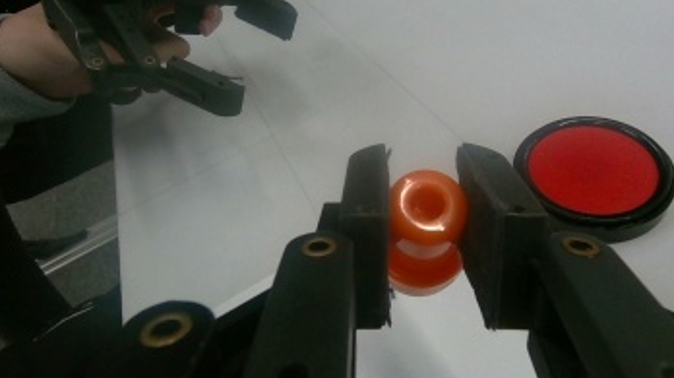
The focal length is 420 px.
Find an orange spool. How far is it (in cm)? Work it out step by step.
Position in the image: (428, 200)
Edge pixels: (428, 171), (428, 293)
Size in the image = 293 - 171 = 122 px
Actual size ~ 2.8 cm
Depth = focal length * actual size / size in the image = 420 * 2.8 / 122 = 9.6 cm
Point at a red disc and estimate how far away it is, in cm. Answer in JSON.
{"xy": [591, 167], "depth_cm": 19.4}
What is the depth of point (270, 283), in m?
0.203
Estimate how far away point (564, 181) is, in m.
0.192
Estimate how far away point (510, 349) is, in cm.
15.9
